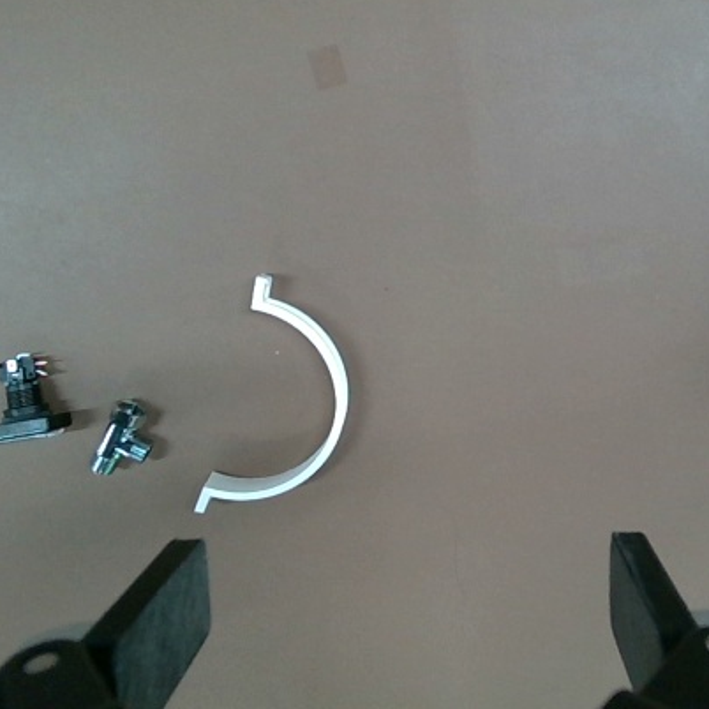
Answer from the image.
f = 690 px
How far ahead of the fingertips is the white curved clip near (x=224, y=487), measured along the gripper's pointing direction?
36.5 centimetres
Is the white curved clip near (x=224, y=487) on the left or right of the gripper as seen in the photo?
left
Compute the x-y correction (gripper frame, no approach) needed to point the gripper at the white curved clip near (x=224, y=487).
17.2 centimetres to the left / 12.4 centimetres down
